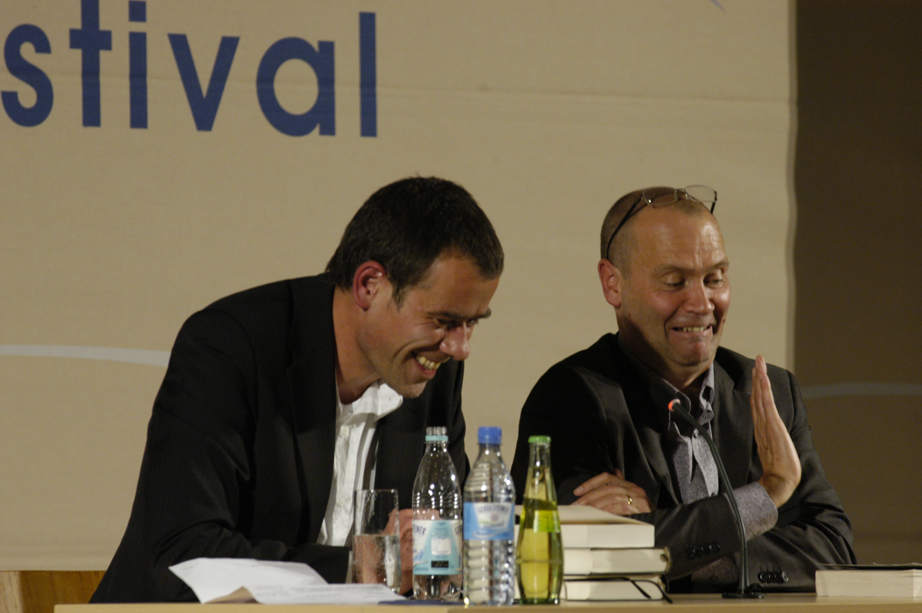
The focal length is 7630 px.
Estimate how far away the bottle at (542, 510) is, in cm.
977.0
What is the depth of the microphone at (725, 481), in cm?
997.0
